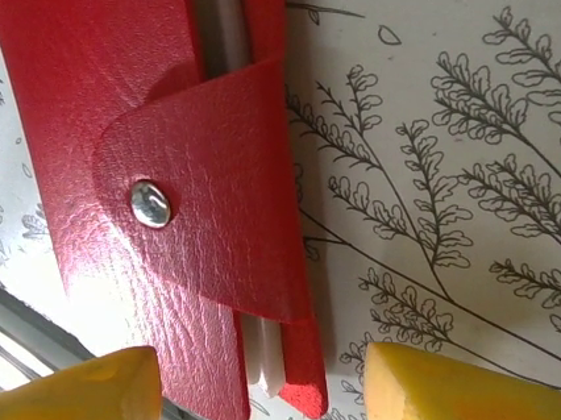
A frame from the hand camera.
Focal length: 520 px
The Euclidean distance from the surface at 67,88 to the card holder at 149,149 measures 2.7 cm.
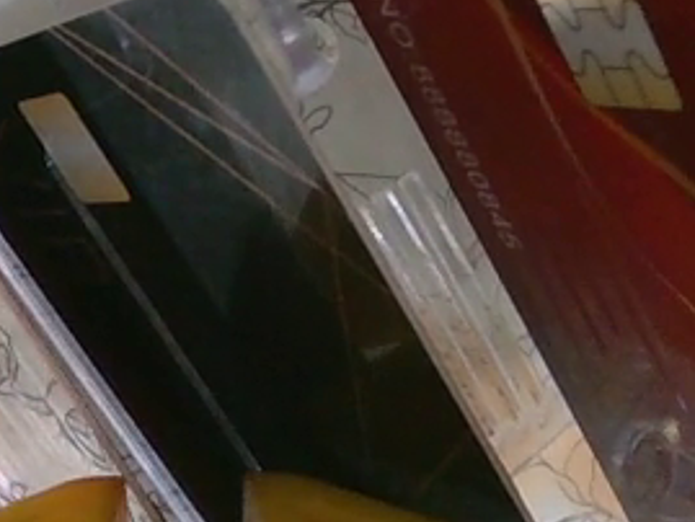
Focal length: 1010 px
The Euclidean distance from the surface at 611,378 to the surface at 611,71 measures 3.6 cm.
